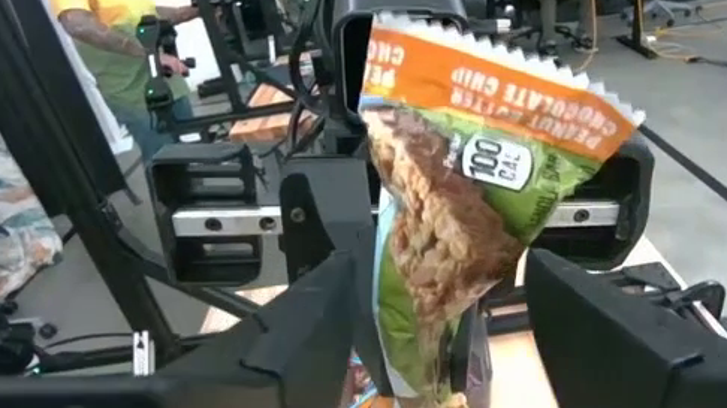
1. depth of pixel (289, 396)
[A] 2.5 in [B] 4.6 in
A
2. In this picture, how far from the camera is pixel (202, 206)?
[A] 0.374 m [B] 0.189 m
B
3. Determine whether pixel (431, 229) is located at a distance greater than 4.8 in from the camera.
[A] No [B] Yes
A
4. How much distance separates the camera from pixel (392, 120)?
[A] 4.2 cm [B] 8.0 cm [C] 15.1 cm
B
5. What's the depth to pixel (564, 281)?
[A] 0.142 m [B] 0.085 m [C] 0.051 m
B
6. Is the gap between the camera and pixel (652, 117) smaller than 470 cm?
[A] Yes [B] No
A
